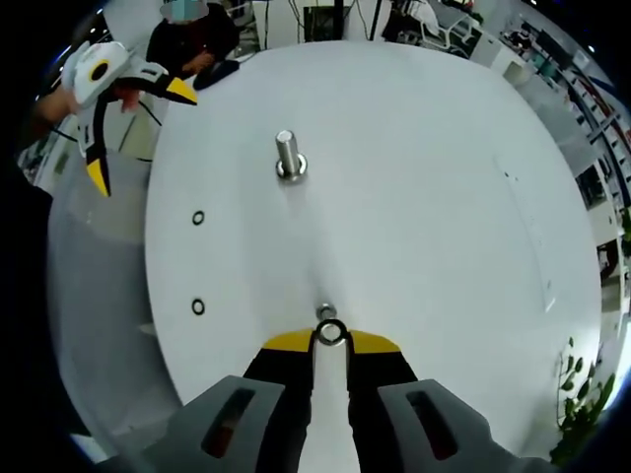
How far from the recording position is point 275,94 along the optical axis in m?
0.278

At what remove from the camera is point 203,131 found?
0.259m

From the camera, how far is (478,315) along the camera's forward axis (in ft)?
0.623

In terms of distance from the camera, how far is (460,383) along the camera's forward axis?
16.8 centimetres

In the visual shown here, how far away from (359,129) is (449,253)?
19.8 cm

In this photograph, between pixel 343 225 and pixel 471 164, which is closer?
pixel 343 225

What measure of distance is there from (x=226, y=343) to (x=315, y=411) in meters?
0.118

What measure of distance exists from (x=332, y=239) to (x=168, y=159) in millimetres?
289

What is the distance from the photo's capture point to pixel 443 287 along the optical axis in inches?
7.88

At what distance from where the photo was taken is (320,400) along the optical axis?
0.169 metres

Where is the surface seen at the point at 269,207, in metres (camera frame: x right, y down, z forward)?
(-0.059, -0.037, 0.223)

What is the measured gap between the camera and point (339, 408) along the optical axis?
0.546ft

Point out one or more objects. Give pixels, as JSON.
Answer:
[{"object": "small silver ring washer", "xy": [331, 333]}]

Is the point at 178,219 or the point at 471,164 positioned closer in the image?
the point at 178,219

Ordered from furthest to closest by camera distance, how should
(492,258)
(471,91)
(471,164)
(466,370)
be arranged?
(471,91) → (471,164) → (492,258) → (466,370)

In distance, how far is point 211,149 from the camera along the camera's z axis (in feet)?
0.812

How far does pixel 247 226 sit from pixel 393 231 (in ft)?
0.518

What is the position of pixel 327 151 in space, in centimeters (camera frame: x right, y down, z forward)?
(0.6, -11.1, 24.3)
